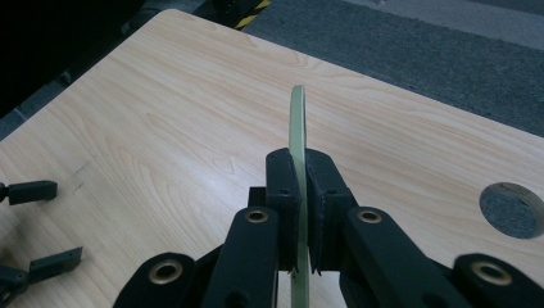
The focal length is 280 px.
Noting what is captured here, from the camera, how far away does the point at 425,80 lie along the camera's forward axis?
1.036 m

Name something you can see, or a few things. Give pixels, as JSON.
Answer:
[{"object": "held plate", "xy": [298, 128]}]

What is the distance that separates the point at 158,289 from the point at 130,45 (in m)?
0.481

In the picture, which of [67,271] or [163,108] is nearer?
[67,271]

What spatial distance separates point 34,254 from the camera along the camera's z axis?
0.942 ft

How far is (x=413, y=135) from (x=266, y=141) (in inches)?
6.04

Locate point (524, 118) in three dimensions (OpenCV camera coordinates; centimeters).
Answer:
(82.5, -11.7, 90.0)

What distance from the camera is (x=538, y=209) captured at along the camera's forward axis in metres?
0.239

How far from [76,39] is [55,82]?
34.1 centimetres

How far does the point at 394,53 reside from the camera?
1.127 m

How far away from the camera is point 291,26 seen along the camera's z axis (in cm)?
131.5

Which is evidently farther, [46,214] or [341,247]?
[46,214]

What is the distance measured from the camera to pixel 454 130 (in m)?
0.280

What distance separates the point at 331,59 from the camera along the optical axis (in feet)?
3.829

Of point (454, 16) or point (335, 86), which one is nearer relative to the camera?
point (335, 86)

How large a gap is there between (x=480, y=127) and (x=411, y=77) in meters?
0.882

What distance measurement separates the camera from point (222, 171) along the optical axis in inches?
11.74

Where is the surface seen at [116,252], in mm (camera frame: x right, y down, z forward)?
(-153, 96, 273)
